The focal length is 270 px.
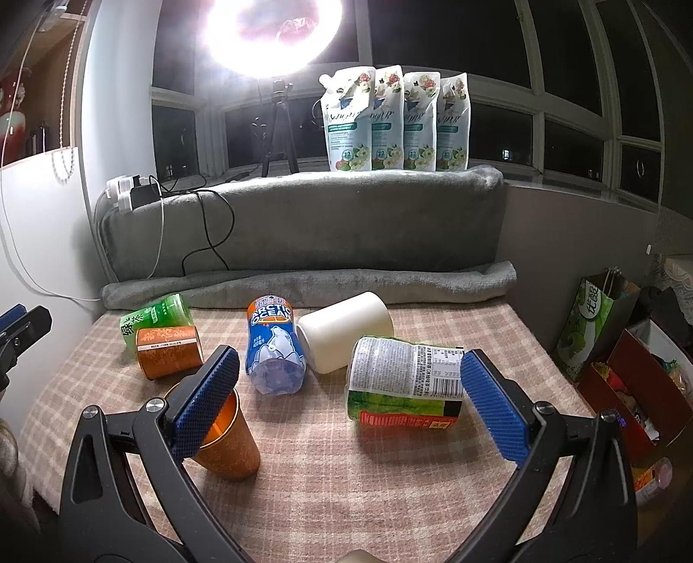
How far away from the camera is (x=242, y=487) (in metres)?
0.16

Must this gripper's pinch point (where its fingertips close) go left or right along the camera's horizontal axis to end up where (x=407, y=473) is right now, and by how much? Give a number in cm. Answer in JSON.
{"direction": "right", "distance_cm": 4.9}

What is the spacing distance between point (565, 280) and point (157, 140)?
53.21 inches

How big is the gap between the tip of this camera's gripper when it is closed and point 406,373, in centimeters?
8.8

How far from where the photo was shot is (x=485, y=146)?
103.7 centimetres

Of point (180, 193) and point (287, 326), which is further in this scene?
point (180, 193)

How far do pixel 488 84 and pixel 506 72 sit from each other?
161 millimetres

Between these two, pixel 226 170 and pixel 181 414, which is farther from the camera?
pixel 226 170

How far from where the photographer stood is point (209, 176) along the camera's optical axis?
40.55 inches

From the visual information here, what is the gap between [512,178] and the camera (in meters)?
1.06

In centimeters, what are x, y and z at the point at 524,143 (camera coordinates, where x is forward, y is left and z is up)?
(101.1, -89.0, 65.3)

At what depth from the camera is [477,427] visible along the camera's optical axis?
0.668 feet

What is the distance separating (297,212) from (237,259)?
0.14 meters

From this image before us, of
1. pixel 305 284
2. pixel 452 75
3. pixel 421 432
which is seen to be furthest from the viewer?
pixel 452 75

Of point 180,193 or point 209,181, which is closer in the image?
point 180,193

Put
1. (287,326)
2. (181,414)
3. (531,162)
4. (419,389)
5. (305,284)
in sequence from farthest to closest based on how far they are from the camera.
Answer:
(531,162)
(305,284)
(287,326)
(419,389)
(181,414)

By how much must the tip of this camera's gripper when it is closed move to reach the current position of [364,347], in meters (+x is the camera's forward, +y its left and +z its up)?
(0.084, -0.012, -0.024)

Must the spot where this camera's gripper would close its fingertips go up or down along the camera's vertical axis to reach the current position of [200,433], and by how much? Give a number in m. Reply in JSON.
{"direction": "down", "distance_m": 0.017}

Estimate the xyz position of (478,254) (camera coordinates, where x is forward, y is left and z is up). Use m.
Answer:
(0.430, -0.229, 0.034)

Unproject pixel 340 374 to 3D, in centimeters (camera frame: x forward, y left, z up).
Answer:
(29.2, 0.9, -11.6)

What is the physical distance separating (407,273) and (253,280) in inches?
9.57

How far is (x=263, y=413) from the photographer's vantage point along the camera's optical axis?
0.24m

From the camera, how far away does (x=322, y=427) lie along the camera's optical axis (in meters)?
0.23

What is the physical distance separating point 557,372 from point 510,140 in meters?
1.22

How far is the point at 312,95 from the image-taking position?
0.95 meters

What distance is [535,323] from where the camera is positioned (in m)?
0.50

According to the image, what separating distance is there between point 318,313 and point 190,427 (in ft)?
0.76
